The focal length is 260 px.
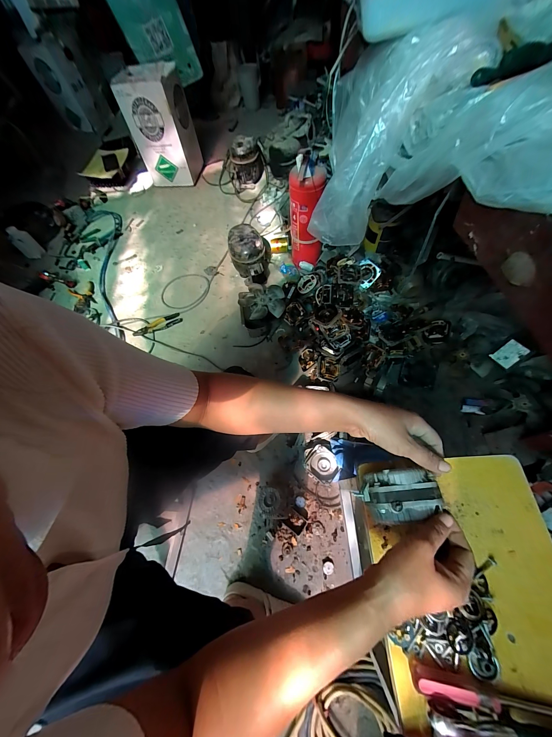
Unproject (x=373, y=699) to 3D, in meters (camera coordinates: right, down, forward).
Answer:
(0.212, 0.723, 0.561)

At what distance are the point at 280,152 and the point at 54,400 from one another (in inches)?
61.55

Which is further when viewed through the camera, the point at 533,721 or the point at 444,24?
the point at 444,24

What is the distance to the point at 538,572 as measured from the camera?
1.084 ft

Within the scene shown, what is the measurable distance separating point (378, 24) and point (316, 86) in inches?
64.41

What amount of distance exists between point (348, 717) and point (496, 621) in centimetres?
57.0

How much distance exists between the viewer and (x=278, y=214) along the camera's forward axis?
1197 millimetres

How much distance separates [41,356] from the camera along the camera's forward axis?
16.9cm

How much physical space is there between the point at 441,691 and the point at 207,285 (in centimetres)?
123.1

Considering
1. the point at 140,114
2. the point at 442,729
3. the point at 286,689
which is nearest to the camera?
the point at 286,689

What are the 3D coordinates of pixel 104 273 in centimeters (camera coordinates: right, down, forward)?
(-82.2, -45.6, 123.5)

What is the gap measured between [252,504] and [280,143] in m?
1.586

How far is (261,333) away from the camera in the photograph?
1.017m

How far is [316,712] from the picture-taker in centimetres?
56.3

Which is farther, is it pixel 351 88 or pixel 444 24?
pixel 351 88

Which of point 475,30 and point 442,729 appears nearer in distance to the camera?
point 442,729

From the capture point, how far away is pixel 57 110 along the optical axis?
1633 millimetres

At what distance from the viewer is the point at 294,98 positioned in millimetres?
1593

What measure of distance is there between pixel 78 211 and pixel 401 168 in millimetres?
1565

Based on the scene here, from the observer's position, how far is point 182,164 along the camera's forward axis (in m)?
1.303

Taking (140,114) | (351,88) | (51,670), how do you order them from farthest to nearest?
(140,114), (351,88), (51,670)

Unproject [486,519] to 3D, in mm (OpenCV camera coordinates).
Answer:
(292, 210, 359)

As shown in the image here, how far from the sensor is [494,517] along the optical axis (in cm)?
35.9
